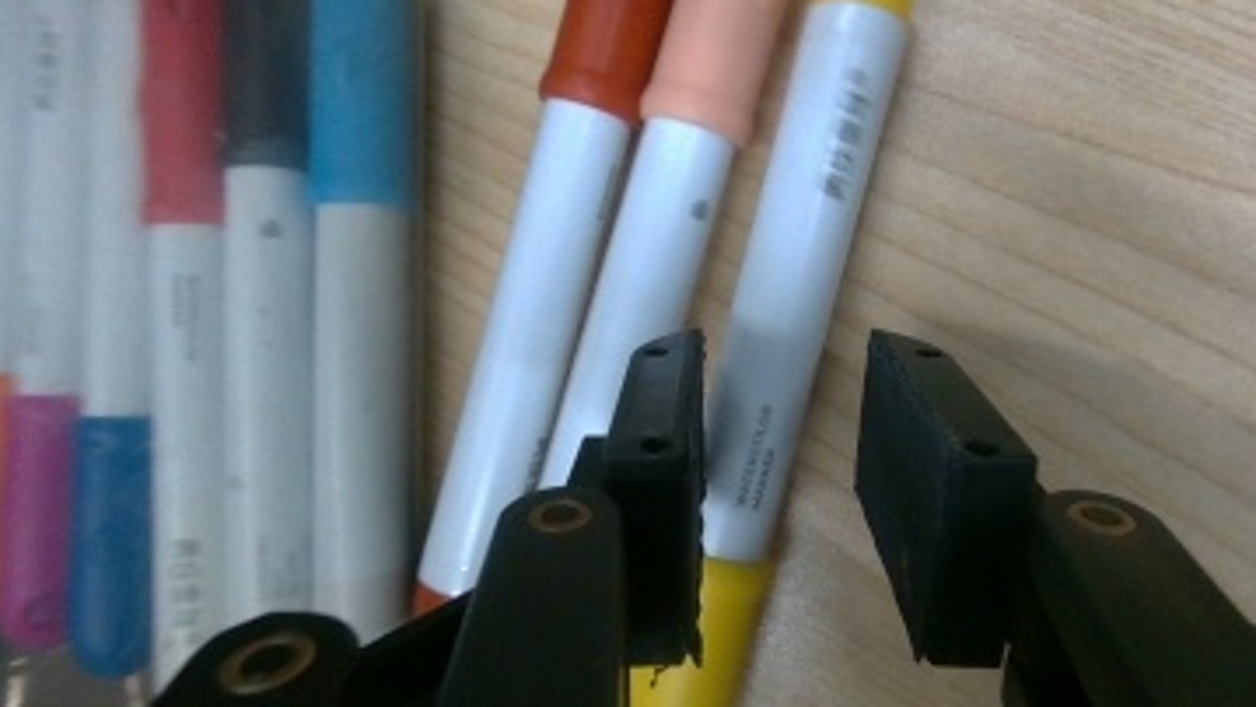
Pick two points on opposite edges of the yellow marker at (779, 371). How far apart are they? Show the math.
Real size ~ 1.4 cm
Opposite edges: (720, 357), (812, 380)
Size in pixels = sqrt((812 - 720)**2 + (380 - 357)**2) = 95 px
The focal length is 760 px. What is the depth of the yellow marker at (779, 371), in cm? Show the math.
Depth = focal length * real size / size in pixels = 760 * 1.4 / 95 = 11.2 cm
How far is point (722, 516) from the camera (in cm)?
11.3
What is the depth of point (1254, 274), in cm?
10.6
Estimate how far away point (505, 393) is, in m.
0.12
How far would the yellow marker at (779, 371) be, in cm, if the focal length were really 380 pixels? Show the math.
Depth = focal length * real size / size in pixels = 380 * 1.4 / 95 = 5.6 cm
